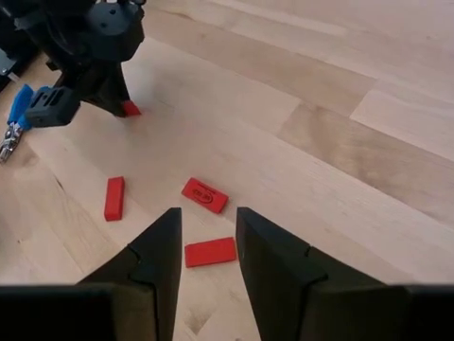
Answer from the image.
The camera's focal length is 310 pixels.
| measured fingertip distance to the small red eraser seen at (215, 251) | 17.7 cm |
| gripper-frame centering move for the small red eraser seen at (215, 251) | 1.8 cm right, 11.0 cm down |
